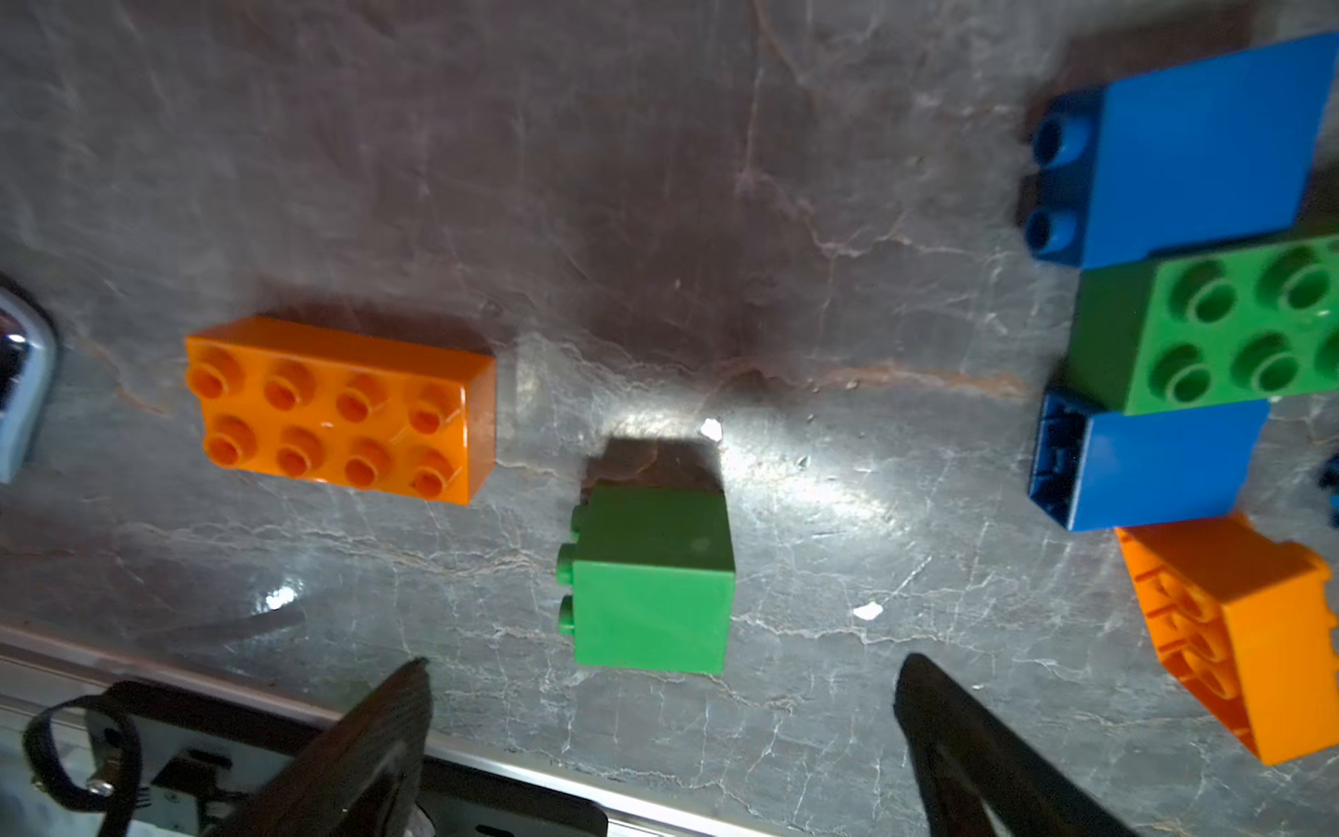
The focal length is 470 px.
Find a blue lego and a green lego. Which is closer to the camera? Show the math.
Blue lego: pixel (1174, 155), depth ≈ 8.9 cm
Green lego: pixel (648, 562), depth ≈ 11.0 cm
Compare the depths: 8.9 < 11.0
Answer: blue lego
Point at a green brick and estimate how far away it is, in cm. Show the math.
Location: (1201, 329)
Endpoints: (1195, 254), (1214, 404)
Apparent size = sqrt((1214 - 1195)^2 + (404 - 254)^2) = 151 px
True size ≈ 3.1 cm
Distance = focal length * true size / apparent size = 470 * 3.1 / 151 = 9.6 cm
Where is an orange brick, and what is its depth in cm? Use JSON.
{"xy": [323, 405], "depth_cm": 11.1}
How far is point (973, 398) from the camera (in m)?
0.124
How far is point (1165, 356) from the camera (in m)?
0.099
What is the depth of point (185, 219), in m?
0.114
